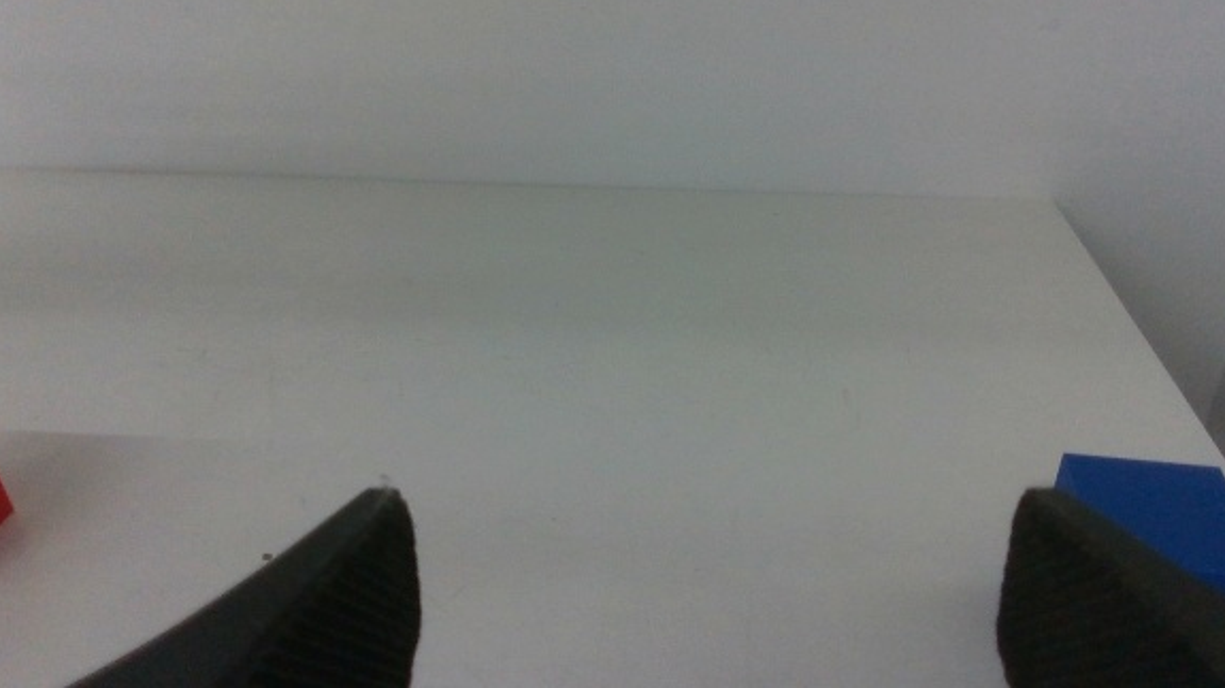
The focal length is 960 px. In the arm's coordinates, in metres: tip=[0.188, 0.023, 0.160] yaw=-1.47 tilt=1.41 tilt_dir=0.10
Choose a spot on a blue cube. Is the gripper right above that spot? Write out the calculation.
Blue cube: at (1166, 529)
Where the gripper would land: below the picture
Error right in the picture ≈ 0.142 m
Error up in the picture ≈ 0.125 m
Picture right, in the arm's axes = (cos(yaw), sin(yaw)) = (cos(-1.47), sin(-1.47)) = (0.101, -0.995)
Picture up, in the arm's axes = (-sin(yaw), cos(yaw)) = (0.995, 0.101)
Move = error right · picture right + error up · picture up = 0.142 · (0.101, -0.995) + 0.125 · (0.995, 0.101) = (0.139, -0.129) m
New position = tip + move = (0.188, 0.023) + (0.139, -0.129) = (0.327, -0.106) m
Distance to move = √(0.139² + (-0.129)²) = 0.190 m
Lined up (within 0.02 m)? 0.190 ≥ 0.02, so no
